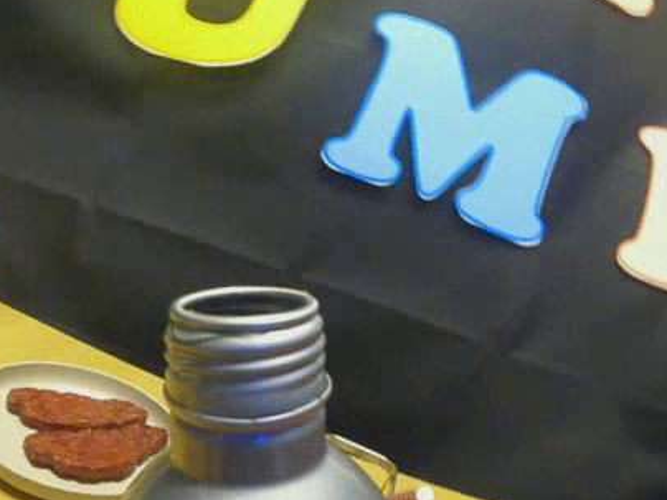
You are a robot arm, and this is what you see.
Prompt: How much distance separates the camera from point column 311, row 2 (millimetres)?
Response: About 718 millimetres

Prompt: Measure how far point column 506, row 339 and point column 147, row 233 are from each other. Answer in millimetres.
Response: About 528 millimetres

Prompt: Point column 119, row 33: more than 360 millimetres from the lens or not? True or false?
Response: True

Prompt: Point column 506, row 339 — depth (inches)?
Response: About 28.7 inches

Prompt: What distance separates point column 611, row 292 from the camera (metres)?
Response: About 0.729 metres

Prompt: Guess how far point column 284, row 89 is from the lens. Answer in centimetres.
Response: About 72.1 centimetres

